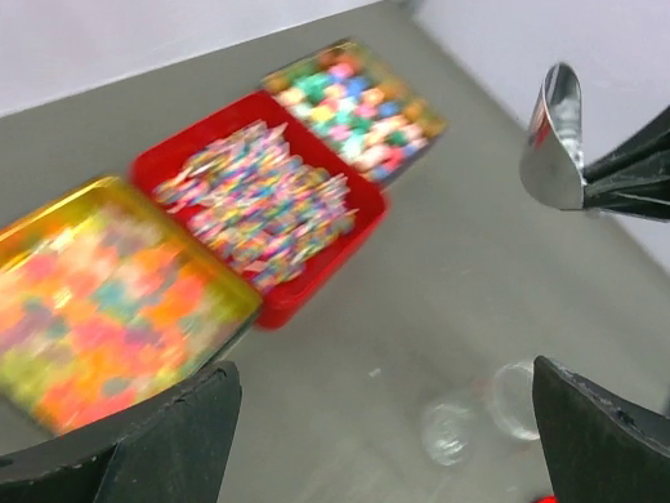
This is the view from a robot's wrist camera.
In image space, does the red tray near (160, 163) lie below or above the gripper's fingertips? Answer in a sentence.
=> The red tray near (160, 163) appears above the gripper's fingertips in the frame.
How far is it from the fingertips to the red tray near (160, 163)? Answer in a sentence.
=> The red tray near (160, 163) sits 39.4 centimetres from the gripper's fingertips.
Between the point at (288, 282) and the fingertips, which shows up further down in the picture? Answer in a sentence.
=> In the picture, the fingertips appear further down.
